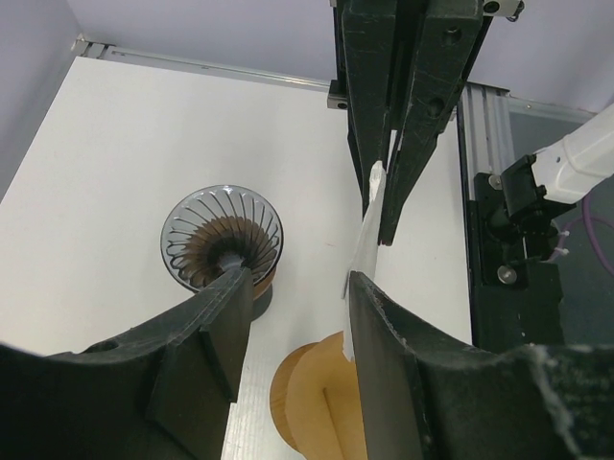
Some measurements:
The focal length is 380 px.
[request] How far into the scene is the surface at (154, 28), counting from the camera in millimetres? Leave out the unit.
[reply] 682
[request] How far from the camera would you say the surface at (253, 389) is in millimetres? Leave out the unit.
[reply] 473
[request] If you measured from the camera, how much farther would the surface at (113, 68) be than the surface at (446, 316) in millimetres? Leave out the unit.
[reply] 126
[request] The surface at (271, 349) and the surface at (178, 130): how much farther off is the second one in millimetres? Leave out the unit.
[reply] 125
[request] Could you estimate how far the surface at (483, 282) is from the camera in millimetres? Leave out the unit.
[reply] 557
